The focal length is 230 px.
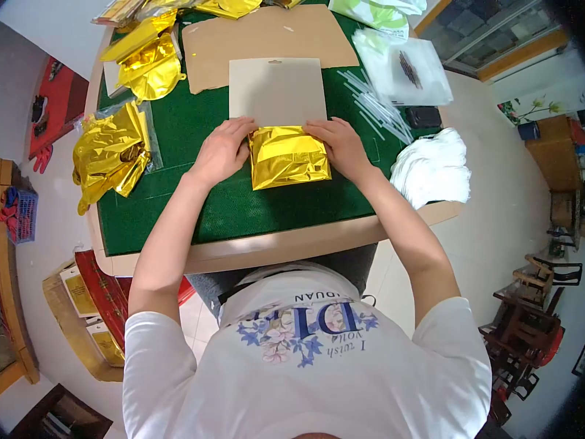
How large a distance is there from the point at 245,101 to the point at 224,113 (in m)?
0.052

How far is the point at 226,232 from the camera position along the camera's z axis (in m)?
0.408

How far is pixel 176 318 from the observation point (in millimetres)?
281

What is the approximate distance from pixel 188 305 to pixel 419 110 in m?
1.628

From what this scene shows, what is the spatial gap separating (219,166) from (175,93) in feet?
0.742

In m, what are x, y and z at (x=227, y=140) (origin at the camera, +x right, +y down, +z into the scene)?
(-0.103, -0.128, 0.335)

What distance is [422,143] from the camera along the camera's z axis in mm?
417

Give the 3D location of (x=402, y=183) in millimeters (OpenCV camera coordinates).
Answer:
(224, -71, 412)

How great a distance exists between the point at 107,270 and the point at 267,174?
0.420m

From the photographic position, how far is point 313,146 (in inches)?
14.53

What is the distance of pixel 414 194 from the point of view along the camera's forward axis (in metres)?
0.395

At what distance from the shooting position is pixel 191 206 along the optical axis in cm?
31.0

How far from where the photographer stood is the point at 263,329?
24.9 centimetres

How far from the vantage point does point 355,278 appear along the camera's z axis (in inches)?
22.02

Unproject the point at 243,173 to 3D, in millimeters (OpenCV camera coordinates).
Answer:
(-89, -83, 395)

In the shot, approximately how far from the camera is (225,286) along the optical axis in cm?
51.9

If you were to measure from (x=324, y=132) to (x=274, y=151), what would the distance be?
0.095m

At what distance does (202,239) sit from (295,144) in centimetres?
24.6
